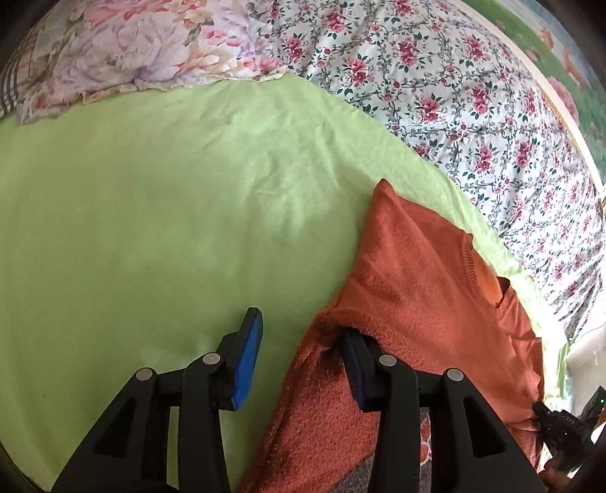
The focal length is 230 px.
> How far is the surface at 376,100 from me, looking through this camera? In mm, please. No need to be exact.
about 356 millimetres
> Can you tell how far the surface at 400,326 is from the camera? In mm, please. No need to be exact.
about 150 millimetres
> Check whether the distance from the camera to the surface at 214,170 exceeds 80 millimetres. True or false?
true
> What's the z-distance of the surface at 490,311 from the camera? In mm, please. No need to be exact.
about 243 millimetres
> Is the surface at 442,264 nearer to the point the photo was taken from than the surface at 307,361? True or false?
false
> Camera distance of the surface at 264,234? In mm, please. No need to be exact.
about 170 millimetres
